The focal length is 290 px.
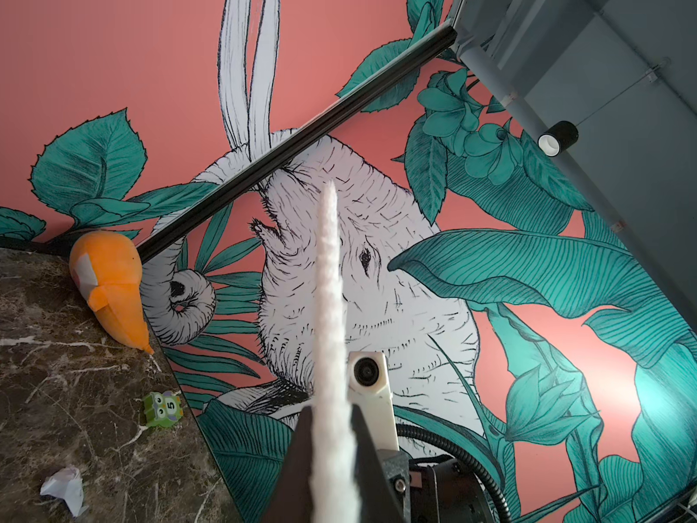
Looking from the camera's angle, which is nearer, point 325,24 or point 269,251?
point 325,24

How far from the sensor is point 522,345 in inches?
25.56

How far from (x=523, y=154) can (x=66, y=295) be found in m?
0.952

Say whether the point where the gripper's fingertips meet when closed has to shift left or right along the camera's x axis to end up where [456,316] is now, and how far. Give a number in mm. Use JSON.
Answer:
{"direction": "right", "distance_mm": 241}

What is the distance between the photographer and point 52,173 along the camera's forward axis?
0.414 m

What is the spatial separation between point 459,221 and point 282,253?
0.419 m

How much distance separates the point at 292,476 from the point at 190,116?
566 millimetres

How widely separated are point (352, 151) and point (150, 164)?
0.435 meters

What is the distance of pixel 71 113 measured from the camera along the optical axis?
36.7 cm

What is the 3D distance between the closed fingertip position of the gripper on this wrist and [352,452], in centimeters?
2.1

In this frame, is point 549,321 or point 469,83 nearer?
point 549,321

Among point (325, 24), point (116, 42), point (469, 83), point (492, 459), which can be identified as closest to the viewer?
point (116, 42)

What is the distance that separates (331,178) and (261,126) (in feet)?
0.634

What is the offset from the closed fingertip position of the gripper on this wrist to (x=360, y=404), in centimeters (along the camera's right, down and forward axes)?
(1.5, 6.2, 15.1)

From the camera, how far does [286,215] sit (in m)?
0.710

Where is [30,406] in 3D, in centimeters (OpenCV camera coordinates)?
(-39.2, 16.7, 34.2)

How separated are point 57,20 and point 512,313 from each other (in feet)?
2.733

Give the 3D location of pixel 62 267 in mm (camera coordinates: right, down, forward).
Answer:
(-500, 10, 483)

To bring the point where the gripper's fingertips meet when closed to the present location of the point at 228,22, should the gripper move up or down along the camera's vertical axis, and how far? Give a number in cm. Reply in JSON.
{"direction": "up", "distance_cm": 36.9}

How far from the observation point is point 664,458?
2.030 ft

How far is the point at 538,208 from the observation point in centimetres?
68.2

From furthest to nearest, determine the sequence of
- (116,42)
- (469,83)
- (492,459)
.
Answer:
1. (469,83)
2. (492,459)
3. (116,42)

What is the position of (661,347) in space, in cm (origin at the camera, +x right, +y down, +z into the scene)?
(62.8, 16.1, 63.7)

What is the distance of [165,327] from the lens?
68.2 centimetres

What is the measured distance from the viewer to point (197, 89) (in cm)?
45.3

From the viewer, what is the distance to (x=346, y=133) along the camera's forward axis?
2.392 feet
